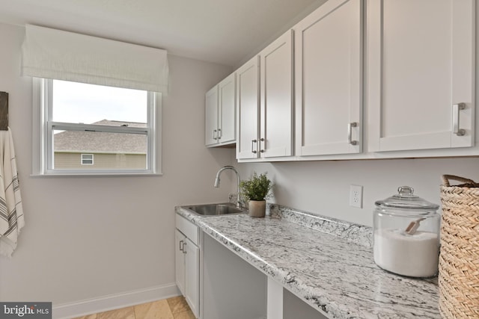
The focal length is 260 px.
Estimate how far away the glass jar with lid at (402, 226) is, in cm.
96.7
